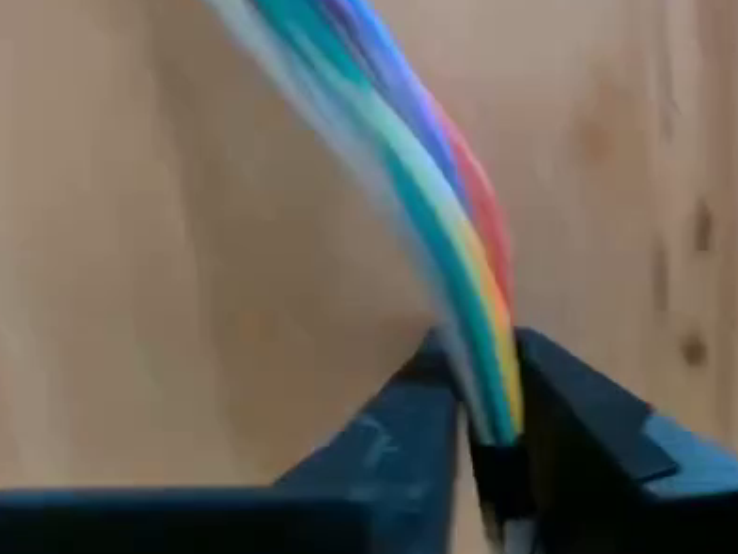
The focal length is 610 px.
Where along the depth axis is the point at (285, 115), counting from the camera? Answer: It's roughly 9.4 centimeters from the lens.
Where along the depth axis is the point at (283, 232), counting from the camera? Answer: It's roughly 9.8 centimeters from the lens.
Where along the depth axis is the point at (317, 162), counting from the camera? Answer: It's roughly 9.5 centimeters from the lens.
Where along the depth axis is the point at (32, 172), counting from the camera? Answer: It's roughly 10.8 centimeters from the lens.
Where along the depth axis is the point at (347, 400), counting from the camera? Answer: It's roughly 10.5 centimeters from the lens.
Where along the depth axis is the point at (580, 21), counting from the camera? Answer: It's roughly 8.9 centimeters from the lens.
